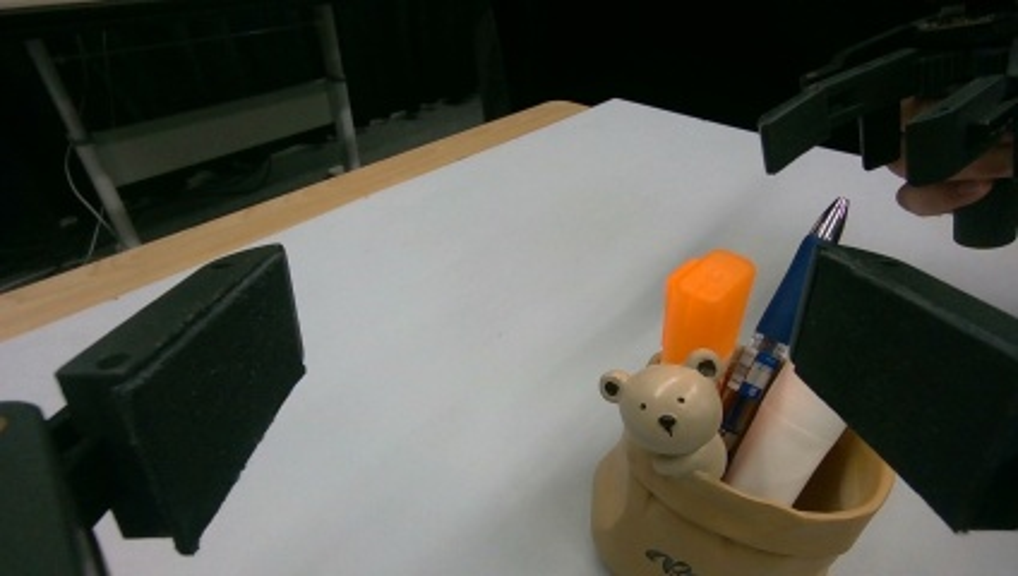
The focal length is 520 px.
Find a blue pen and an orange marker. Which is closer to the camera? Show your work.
Blue pen: pixel (762, 356), depth ~ 18.1 cm
Orange marker: pixel (709, 284), depth ~ 15.8 cm
Compare the depths: 15.8 < 18.1
Closer to the camera: orange marker
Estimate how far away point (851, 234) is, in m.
0.41
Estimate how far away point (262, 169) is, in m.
2.01
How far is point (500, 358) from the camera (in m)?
0.30
